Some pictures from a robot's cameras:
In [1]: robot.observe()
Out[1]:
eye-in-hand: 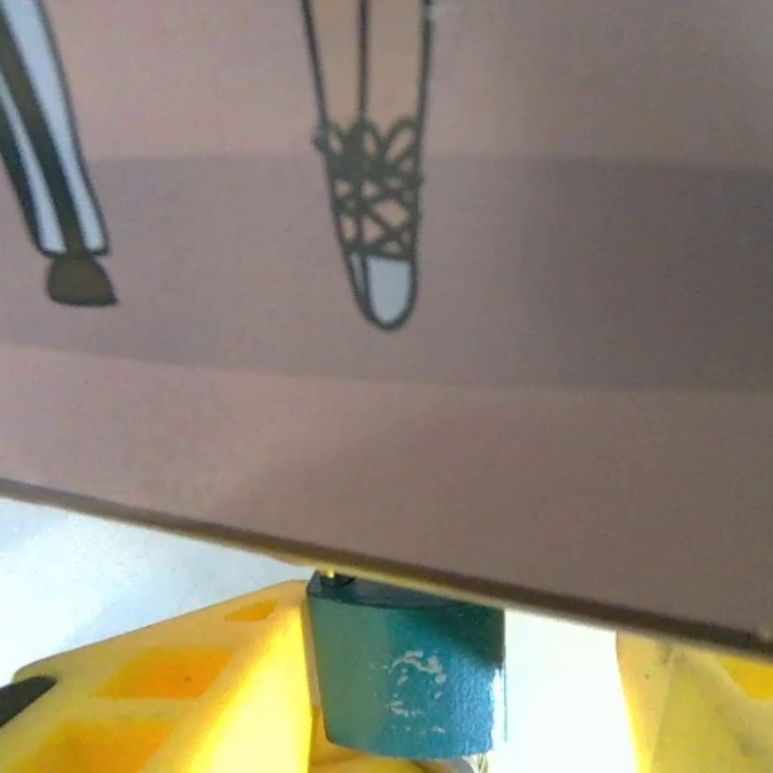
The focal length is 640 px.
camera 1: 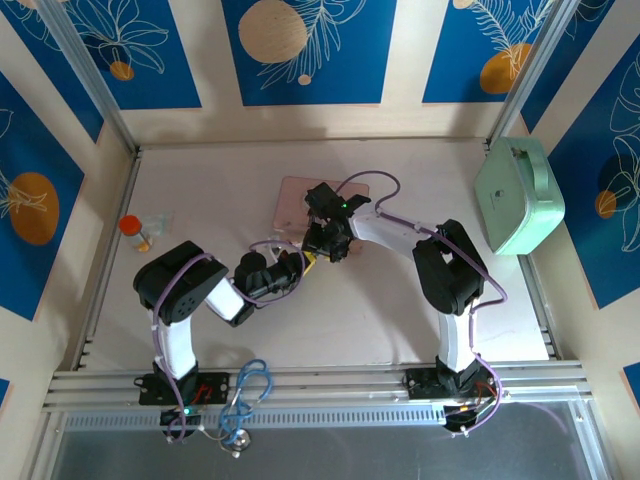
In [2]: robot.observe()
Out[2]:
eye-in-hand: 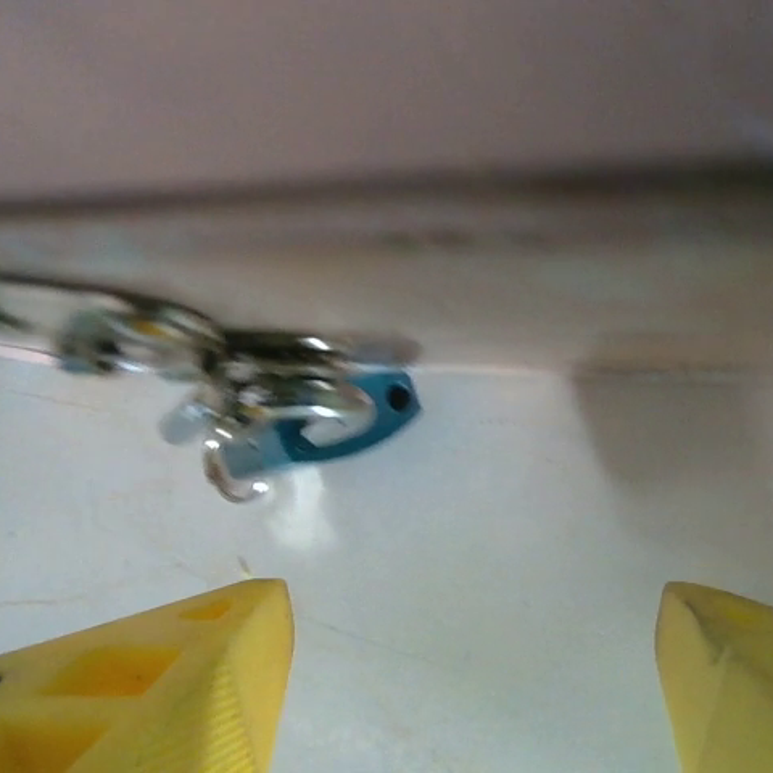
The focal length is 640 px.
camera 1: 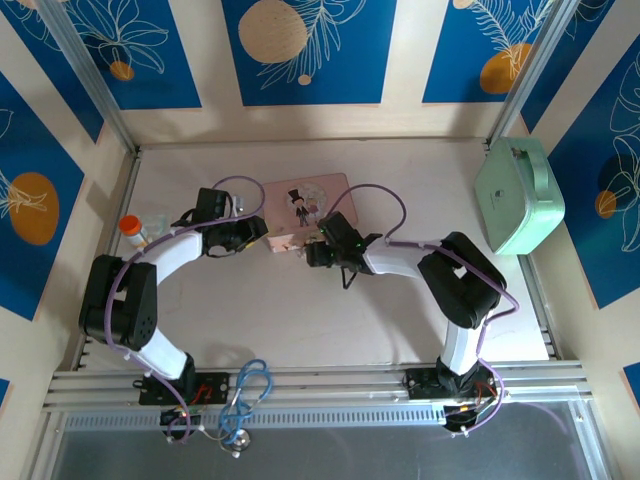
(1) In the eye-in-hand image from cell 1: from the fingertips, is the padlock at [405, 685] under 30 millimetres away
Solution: yes
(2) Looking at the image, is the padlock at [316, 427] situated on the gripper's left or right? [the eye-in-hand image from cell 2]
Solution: left
